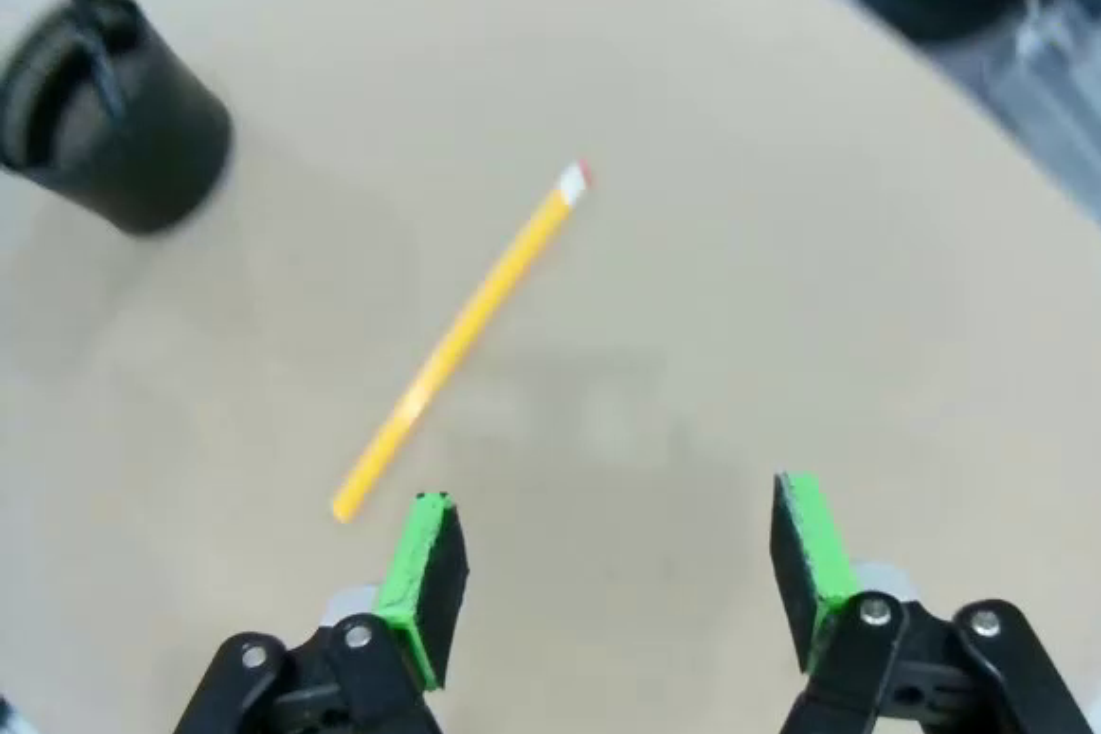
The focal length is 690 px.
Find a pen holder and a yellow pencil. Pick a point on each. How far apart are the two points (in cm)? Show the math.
Pen holder: pixel (141, 165), depth ≈ 21.7 cm
Yellow pencil: pixel (554, 209), depth ≈ 29.8 cm
Offset across the image ≈ 15.8 cm
Depth offset = 29.8 - 21.7 = 8.1 cm
Total distance = sqrt(offset across the image^2 + depth offset^2) = sqrt(15.8^2 + 8.1^2) = 17.8 cm
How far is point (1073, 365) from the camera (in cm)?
33.0
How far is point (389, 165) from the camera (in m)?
0.290
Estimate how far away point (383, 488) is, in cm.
27.7
